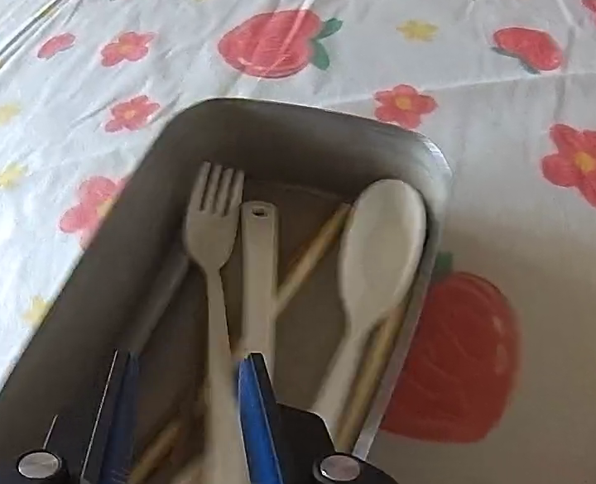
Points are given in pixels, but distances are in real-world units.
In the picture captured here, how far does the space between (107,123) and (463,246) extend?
0.732ft

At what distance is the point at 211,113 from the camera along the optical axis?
21.8cm

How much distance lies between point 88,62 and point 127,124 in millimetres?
95

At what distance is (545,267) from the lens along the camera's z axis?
21.5 cm

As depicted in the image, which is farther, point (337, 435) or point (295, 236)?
point (295, 236)

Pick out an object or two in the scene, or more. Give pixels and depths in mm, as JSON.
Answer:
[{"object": "white ladle", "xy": [259, 247], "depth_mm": 220}, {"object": "white plastic fork", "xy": [217, 258], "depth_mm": 221}, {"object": "grey metal tray", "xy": [297, 115], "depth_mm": 210}, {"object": "white spoon", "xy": [381, 241], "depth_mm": 210}]

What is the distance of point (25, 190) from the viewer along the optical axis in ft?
0.913

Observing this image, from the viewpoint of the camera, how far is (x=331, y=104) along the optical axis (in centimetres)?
28.4

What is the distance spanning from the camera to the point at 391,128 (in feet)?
0.643

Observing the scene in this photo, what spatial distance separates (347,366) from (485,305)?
0.219 feet

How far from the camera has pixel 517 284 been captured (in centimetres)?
21.2

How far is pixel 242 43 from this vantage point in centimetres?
32.8

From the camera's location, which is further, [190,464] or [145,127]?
[145,127]

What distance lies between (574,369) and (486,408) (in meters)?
0.044

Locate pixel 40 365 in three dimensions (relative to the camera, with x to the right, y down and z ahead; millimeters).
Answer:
(-93, 46, 166)

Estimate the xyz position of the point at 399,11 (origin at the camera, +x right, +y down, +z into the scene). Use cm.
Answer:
(7.8, -16.0, 33.0)

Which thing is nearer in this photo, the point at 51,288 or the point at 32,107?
the point at 51,288

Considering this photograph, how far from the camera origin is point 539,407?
18.2 centimetres
